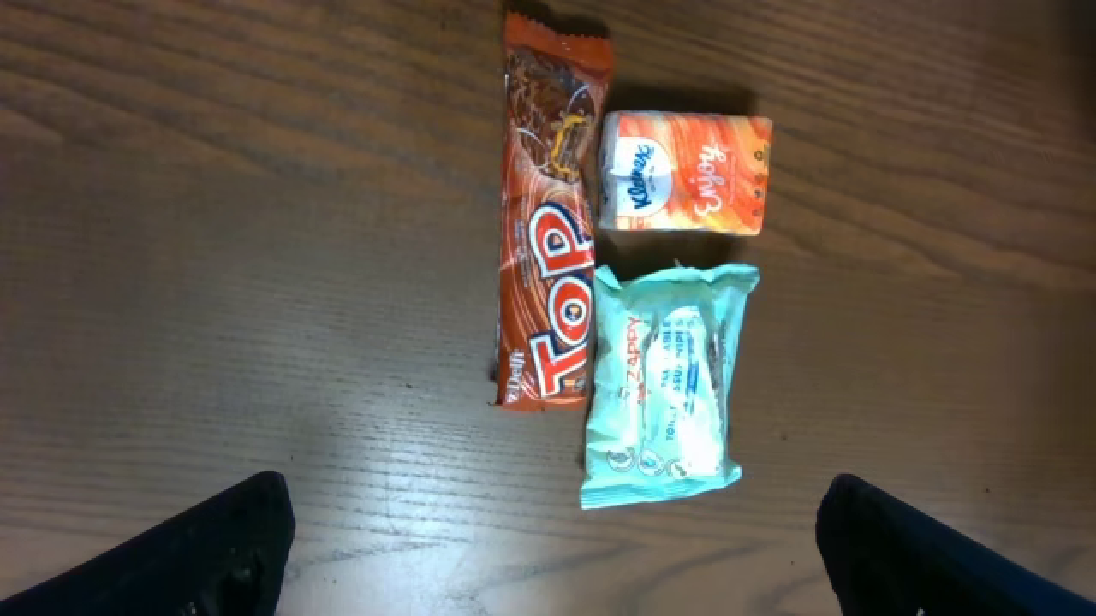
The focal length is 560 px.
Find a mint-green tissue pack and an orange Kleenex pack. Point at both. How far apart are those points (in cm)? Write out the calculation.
Mint-green tissue pack: pixel (668, 315), depth: about 25.5 cm
Orange Kleenex pack: pixel (682, 159), depth: about 24.3 cm
Difference across the image: about 6.8 cm
Depth difference = 25.5 - 24.3 = 1.2 cm
Total distance = sqrt(difference across the image^2 + depth difference^2) = sqrt(6.8^2 + 1.2^2) = 6.9 cm
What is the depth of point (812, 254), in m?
0.297
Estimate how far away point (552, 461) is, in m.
0.299
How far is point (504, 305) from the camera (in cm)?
26.0
